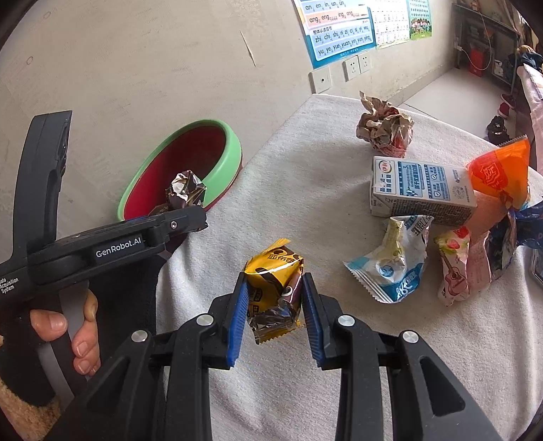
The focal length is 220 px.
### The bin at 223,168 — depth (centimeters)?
27.8 centimetres

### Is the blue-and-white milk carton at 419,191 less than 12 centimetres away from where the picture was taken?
No

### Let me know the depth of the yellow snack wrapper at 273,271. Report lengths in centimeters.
10.8 centimetres

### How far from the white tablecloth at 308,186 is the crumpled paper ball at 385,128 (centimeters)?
11.4 centimetres

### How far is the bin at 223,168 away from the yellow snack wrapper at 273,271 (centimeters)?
20.5 centimetres

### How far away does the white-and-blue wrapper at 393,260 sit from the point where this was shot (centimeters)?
14.7 centimetres

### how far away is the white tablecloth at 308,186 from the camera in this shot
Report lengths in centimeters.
25.2 centimetres

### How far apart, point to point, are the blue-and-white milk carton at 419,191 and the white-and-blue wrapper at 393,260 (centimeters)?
7.1 centimetres

